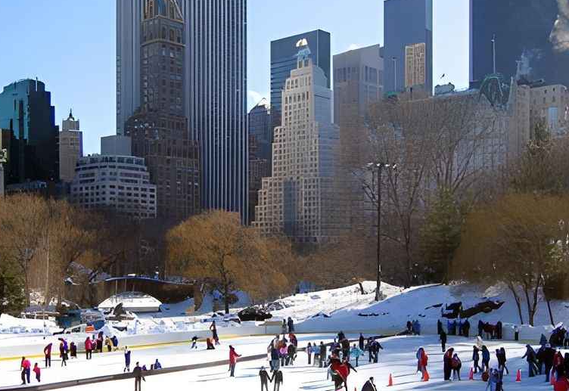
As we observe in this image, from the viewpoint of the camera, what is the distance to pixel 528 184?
53678 mm

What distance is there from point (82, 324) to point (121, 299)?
99.4ft

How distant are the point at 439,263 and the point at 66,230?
3539cm

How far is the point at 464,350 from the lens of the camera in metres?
35.3

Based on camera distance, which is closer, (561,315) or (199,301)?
(561,315)

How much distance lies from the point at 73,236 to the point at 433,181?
113 ft

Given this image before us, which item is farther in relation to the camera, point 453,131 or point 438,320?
point 453,131

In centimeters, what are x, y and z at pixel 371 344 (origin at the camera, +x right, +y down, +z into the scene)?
(345, 593, 3266)

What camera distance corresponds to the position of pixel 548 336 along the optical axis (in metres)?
38.1

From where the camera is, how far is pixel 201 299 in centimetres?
7168

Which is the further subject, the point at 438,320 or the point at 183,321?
the point at 183,321

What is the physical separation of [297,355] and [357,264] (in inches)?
1576

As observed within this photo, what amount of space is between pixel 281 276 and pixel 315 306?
9878 millimetres

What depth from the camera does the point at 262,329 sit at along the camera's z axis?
4853 cm

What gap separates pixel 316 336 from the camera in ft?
149

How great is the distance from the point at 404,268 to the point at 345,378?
49033 millimetres

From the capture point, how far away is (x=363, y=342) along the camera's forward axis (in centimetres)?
3576

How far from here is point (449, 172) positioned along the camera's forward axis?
6925 centimetres

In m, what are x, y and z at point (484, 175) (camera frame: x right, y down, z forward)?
(17.82, -1.82, 72.91)

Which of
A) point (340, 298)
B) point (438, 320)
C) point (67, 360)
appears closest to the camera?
point (67, 360)

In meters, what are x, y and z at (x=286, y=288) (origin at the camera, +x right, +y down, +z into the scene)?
(0.16, 7.97, 70.30)

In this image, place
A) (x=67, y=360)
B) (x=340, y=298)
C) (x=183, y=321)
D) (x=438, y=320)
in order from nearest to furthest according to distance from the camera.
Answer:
(x=67, y=360) → (x=438, y=320) → (x=183, y=321) → (x=340, y=298)

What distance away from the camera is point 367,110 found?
7527cm
